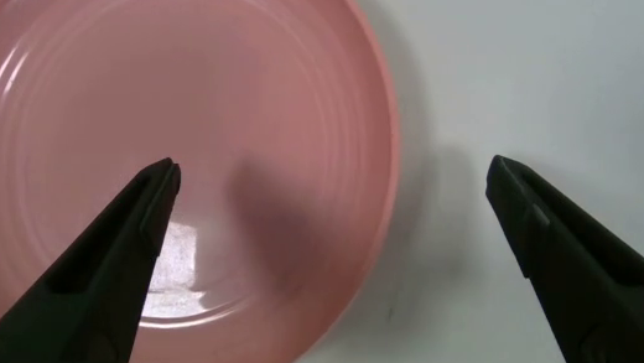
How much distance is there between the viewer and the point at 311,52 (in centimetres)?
15.3

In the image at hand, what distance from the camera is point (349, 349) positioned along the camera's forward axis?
14.6cm

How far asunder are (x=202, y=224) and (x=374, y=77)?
0.086 m

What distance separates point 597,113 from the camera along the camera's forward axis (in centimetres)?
14.2

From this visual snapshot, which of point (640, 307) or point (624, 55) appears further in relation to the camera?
point (624, 55)

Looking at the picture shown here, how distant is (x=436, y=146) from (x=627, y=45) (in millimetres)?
74

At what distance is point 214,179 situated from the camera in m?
0.157

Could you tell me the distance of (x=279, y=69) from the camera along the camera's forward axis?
0.508 feet

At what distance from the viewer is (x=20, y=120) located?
0.537 feet

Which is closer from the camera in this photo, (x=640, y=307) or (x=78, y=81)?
(x=640, y=307)

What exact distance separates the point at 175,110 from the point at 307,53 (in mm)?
58

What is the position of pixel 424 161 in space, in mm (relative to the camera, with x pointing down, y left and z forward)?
(-7, -37, 148)

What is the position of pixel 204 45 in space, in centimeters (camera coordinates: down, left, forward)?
(-5.5, 4.8, 15.9)

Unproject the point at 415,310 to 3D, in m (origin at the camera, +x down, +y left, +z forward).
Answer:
(0.046, -0.033, 0.144)

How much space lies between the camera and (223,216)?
155 millimetres

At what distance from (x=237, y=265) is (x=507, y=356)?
0.330 ft

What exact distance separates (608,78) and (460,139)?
2.14 inches

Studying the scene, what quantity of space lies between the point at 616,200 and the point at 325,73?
11.0 cm

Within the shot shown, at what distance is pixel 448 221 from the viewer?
145 millimetres

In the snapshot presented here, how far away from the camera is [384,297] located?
14.6cm
